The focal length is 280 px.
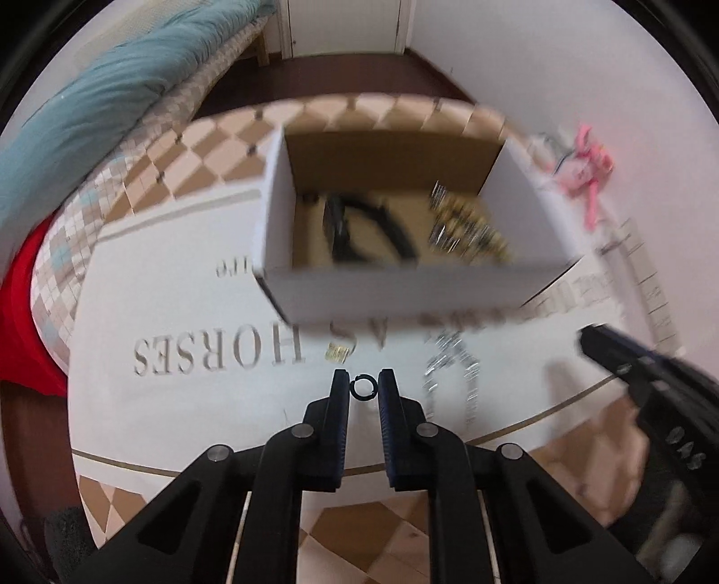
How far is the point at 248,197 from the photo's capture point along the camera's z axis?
0.22 meters

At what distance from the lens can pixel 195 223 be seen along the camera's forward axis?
0.687 ft

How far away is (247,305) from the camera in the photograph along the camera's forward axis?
0.599ft

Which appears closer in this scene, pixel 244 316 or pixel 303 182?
pixel 244 316

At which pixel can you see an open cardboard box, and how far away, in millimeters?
(405, 294), 148 millimeters

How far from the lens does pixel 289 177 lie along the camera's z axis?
0.593 feet

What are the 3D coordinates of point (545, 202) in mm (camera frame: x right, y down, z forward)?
(125, -69, 147)

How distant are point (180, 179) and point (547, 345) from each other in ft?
1.28

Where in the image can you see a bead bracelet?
(468, 225)

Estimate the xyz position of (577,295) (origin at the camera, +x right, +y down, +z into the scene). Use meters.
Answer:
(0.202, -0.009, 0.200)

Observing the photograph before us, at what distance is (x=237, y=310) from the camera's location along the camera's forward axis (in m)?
0.18

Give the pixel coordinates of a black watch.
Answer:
(342, 227)

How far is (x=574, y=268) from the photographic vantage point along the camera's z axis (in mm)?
212

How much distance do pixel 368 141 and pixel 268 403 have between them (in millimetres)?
192

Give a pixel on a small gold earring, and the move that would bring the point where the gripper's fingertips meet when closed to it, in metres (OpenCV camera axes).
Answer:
[337,353], offset (-0.015, -0.004, 0.043)

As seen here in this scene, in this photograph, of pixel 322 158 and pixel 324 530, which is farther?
pixel 322 158

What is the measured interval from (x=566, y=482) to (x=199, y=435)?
27.5 cm

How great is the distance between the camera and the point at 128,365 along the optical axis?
158 millimetres

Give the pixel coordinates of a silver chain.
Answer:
(472, 368)

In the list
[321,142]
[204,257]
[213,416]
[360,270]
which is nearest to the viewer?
[360,270]

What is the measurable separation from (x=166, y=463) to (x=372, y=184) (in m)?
0.27

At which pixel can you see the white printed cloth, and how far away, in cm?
(189, 404), 15.3 cm

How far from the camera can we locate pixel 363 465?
0.15 metres
